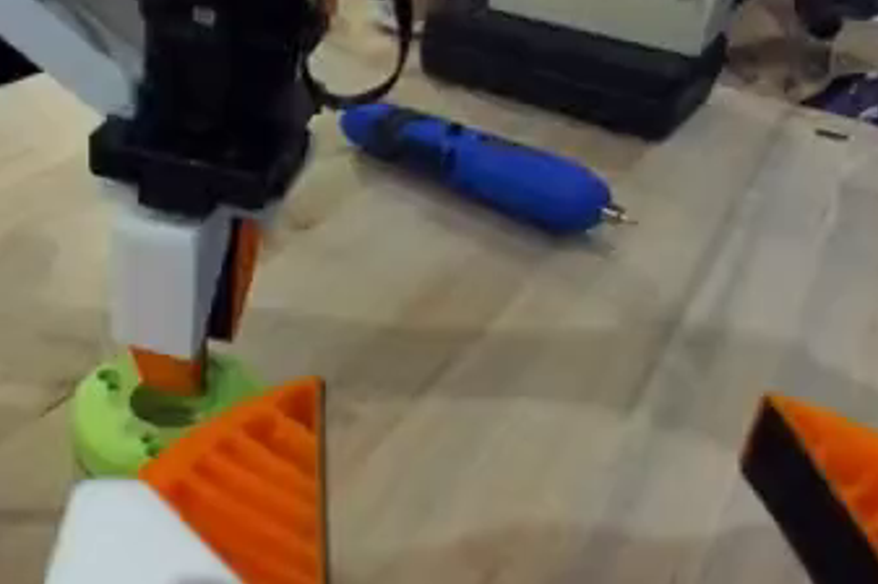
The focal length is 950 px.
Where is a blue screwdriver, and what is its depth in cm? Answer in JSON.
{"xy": [530, 183], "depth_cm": 61.2}
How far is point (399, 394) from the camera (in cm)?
47.3
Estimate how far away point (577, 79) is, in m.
0.78
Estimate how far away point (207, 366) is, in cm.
42.3
